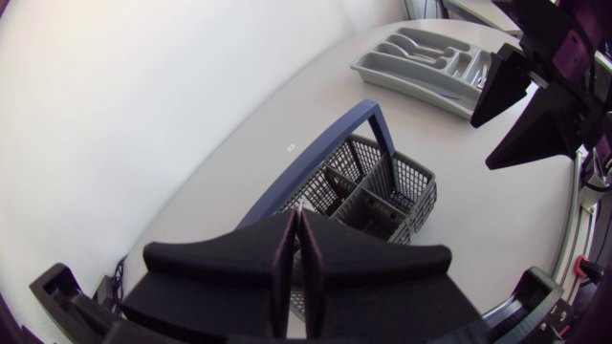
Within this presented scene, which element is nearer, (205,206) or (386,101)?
(386,101)

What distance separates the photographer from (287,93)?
70.5cm

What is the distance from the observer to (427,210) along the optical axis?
0.801ft

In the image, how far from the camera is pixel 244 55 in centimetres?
63.7

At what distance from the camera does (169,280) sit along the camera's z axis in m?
0.04

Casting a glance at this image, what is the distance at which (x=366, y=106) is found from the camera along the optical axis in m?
0.20

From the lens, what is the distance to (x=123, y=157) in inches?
20.27

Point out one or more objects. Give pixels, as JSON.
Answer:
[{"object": "moulded grey organizer", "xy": [421, 62]}]

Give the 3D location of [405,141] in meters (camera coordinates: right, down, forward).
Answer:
(0.215, -0.028, 0.390)

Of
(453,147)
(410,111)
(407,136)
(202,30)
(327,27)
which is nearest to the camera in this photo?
(453,147)

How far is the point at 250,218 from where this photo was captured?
0.561ft

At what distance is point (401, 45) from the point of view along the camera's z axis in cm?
55.0

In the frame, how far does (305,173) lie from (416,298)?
14.1 cm

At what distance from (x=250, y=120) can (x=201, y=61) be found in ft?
0.83

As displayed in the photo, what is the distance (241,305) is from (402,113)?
0.48 meters

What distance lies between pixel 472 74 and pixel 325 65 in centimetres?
48.9

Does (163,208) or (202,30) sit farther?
(163,208)

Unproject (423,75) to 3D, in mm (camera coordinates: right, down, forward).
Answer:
(308, -198, 440)
